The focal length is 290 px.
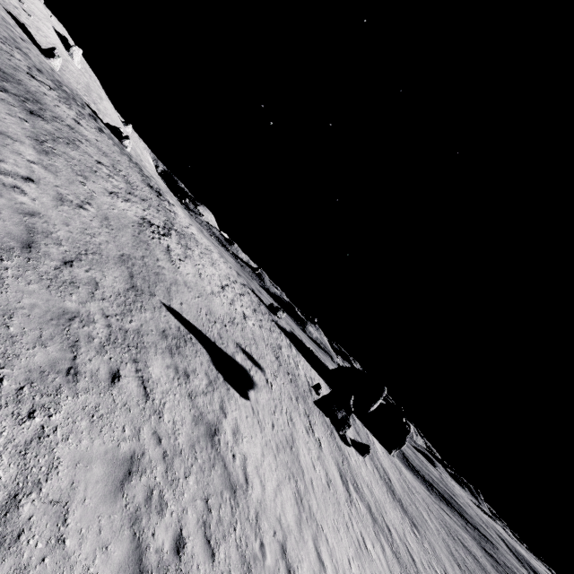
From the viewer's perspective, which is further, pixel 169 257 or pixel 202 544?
pixel 169 257

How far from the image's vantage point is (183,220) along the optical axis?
30.7 metres

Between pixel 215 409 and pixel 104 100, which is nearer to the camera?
pixel 215 409

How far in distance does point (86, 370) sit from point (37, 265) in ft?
11.1

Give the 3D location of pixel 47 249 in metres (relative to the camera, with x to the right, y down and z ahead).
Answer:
(-7.21, -1.12, 8.66)

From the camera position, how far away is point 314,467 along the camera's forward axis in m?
16.6

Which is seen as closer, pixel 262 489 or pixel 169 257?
pixel 262 489

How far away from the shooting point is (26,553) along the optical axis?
4.12m

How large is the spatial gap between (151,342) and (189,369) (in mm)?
1944

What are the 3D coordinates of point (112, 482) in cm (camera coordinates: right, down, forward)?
(-353, 397, 581)

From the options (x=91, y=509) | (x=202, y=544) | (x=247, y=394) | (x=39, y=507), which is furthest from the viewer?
(x=247, y=394)

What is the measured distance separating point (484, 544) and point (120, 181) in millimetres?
97907

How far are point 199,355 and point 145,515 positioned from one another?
7.17 m

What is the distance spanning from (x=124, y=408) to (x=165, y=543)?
305cm

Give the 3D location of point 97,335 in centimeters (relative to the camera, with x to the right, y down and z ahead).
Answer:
(-536, 138, 811)

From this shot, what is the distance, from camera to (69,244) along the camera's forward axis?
9.80 m

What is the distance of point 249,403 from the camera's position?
47.2 ft

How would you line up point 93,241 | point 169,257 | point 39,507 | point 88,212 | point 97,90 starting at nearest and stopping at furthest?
point 39,507
point 93,241
point 88,212
point 169,257
point 97,90

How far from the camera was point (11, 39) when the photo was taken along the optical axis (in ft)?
70.1

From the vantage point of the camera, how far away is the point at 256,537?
8586 mm

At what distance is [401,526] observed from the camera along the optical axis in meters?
27.2

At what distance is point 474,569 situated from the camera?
39.9 meters

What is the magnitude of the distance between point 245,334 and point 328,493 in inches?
442
